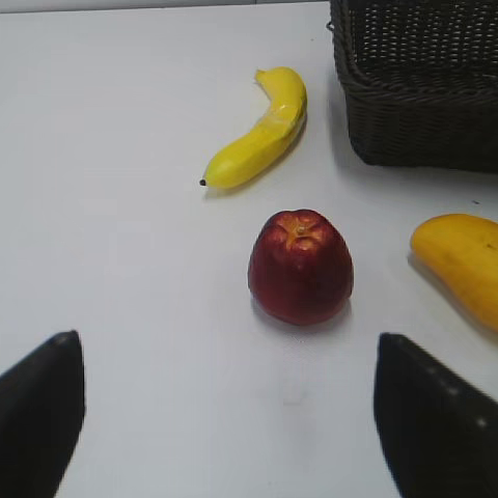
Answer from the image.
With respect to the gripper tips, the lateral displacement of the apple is 0.05 m to the right.
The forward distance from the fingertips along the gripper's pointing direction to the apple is 0.18 m.
